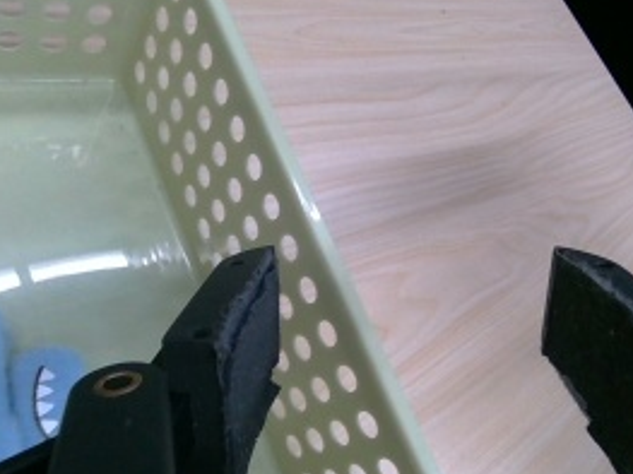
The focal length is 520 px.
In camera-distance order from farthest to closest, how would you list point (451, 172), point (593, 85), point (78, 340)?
point (593, 85) → point (451, 172) → point (78, 340)

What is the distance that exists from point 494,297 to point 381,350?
0.592ft

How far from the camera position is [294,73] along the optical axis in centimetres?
30.7

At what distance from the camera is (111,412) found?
6.3 centimetres

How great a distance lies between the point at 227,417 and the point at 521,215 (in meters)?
0.325

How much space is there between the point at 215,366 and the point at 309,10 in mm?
313

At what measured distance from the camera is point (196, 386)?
0.072m

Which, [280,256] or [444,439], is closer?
[280,256]

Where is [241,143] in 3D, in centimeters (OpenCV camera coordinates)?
(-2.4, -3.1, 17.7)

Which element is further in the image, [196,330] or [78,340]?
[78,340]

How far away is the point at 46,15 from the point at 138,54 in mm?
33

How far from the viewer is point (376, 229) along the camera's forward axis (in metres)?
0.283

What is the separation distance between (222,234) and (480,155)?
0.756ft

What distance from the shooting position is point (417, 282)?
282 mm

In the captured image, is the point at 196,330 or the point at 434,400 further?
the point at 434,400

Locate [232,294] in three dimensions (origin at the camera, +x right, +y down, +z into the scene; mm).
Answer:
(-13, 9, 84)

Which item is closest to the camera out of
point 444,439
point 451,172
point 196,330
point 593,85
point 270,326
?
point 196,330

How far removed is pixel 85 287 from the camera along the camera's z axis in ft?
0.653

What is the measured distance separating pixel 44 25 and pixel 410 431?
0.194 meters

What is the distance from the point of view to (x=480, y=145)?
367mm

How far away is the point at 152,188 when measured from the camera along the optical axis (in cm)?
22.7

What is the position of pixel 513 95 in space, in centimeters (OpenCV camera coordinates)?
(16.4, -11.8, 42.2)

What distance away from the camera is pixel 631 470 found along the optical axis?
6.9 cm
